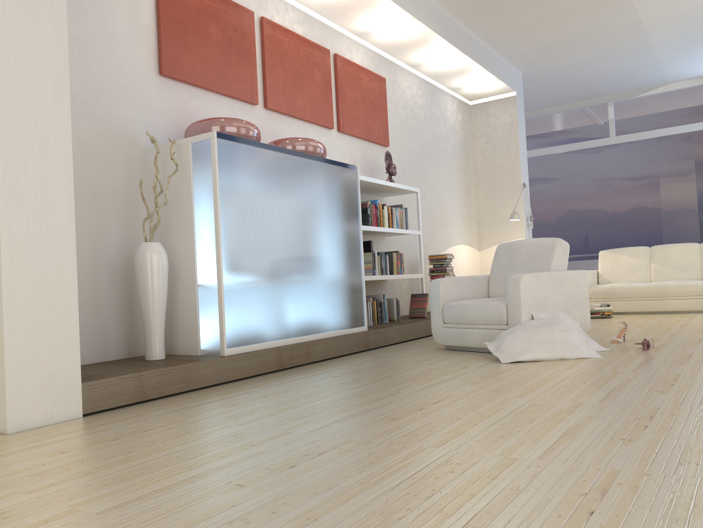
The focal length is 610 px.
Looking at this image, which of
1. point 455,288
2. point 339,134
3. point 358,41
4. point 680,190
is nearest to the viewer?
point 455,288

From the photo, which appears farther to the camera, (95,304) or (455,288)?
(455,288)

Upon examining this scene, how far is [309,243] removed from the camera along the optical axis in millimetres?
4529

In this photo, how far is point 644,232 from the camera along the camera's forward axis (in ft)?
52.0

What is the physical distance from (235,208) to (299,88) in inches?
84.7

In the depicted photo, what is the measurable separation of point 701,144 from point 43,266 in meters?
10.2

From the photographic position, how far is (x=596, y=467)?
1.77 meters

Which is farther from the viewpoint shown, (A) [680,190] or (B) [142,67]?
(A) [680,190]

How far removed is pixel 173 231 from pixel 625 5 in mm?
5927

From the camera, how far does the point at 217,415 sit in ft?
9.11

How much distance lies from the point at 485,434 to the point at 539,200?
560 inches

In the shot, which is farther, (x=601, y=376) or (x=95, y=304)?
(x=95, y=304)

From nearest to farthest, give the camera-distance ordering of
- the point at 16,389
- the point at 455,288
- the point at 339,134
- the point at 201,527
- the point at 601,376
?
the point at 201,527
the point at 16,389
the point at 601,376
the point at 455,288
the point at 339,134

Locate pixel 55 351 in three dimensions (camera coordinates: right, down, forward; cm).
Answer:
(-136, 40, 281)

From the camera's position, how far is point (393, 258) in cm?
617

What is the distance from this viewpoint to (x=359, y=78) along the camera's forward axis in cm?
652

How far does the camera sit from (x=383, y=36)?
6633 millimetres

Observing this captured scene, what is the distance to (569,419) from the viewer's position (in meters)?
2.35

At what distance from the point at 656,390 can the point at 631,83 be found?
338 inches

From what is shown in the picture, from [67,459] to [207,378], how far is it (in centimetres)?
142

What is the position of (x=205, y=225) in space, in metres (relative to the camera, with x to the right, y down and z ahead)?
(-0.92, -0.24, 3.84)

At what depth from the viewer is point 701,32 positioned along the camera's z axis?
7.93 meters

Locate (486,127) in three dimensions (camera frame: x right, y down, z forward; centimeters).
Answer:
(202, -204, 914)
